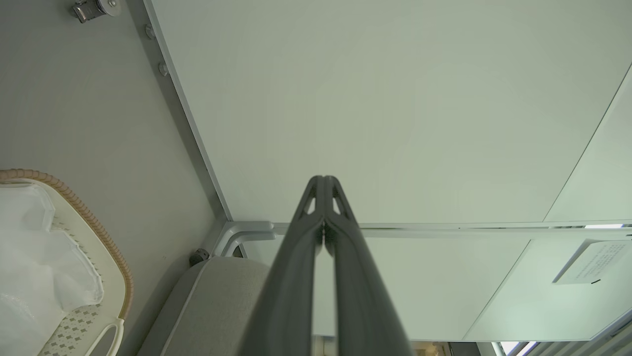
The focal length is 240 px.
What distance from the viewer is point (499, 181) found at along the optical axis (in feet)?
2.268

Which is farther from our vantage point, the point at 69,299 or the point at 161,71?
the point at 161,71

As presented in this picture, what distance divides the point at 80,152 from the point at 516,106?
0.957m

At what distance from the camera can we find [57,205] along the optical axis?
29.9 cm

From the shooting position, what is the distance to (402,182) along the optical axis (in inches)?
28.89

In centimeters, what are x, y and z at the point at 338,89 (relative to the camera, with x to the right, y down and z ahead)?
(5.4, -20.0, 60.1)

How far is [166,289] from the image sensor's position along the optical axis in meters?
0.655

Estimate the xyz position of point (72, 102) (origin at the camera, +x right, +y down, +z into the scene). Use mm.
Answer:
(-460, -126, 429)

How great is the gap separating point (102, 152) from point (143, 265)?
0.963ft

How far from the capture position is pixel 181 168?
740mm

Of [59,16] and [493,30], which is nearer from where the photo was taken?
[59,16]

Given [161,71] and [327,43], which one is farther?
[161,71]

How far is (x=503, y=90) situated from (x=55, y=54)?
92.1cm

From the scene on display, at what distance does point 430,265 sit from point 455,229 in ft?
0.629

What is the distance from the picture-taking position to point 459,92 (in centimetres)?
56.9

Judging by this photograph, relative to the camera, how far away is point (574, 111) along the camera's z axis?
55.6cm

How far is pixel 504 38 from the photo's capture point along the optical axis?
0.497m
